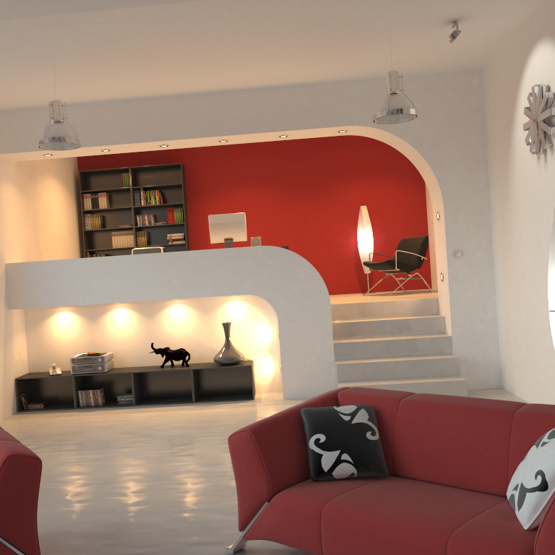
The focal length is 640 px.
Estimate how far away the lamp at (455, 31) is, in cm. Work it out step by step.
Endpoints: (458, 20), (452, 42)
Physical span ≈ 19.7 cm
Span in the image = √((458 - 452)² + (42 - 20)²) = 23 px
Distance from the camera = focal length · physical span / span in the image = 640 · 19.7 / 23 = 548.2 cm
